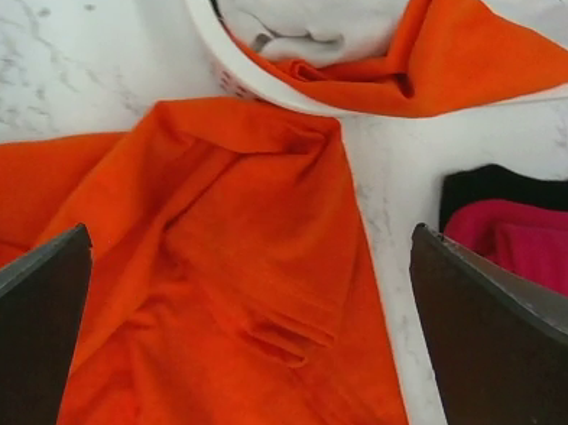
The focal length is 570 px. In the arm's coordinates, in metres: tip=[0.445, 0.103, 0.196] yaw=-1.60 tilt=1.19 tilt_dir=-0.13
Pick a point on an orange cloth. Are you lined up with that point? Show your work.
Orange cloth: pixel (455, 55)
Spot straight below the gripper: (174, 297)
Offset right in the picture ≈ 0.112 m
Offset up in the picture ≈ 0.101 m
Picture right, in the arm's axes = (cos(yaw), sin(yaw)) = (cos(-1.60), sin(-1.60)) = (-0.029, -1.000)
Picture up, in the arm's axes = (-sin(yaw), cos(yaw)) = (1.000, -0.029)
Move = offset right × picture right + offset up × picture up = 0.112 × (-0.029, -1.000) + 0.101 × (1.000, -0.029) = (0.098, -0.115) m
Target = tip + move = (0.445, 0.103) + (0.098, -0.115) = (0.543, -0.012) m
Length of the move = √(0.098² + (-0.115)²) = 0.151 m
Lined up (within 0.02 m)? 0.151 ≥ 0.02, so no
